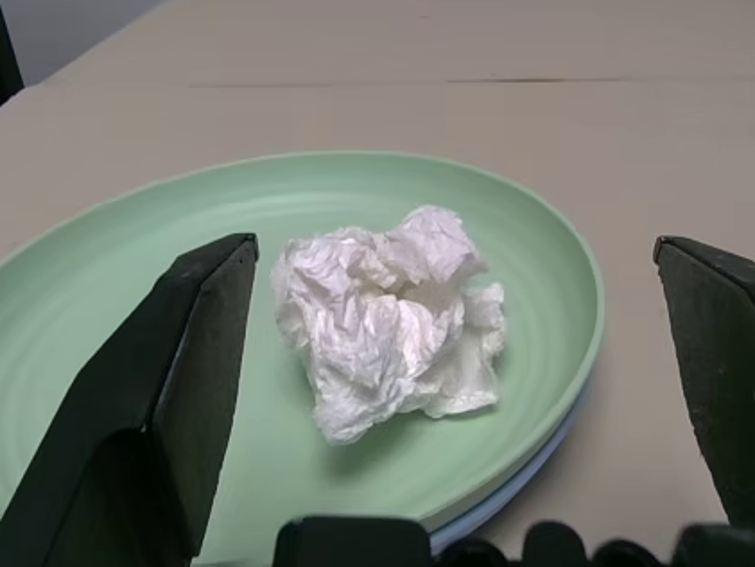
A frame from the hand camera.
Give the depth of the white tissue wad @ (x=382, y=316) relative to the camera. I'd estimate 16.0 cm.
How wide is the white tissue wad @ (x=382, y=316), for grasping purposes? My estimate is 4.4 cm.
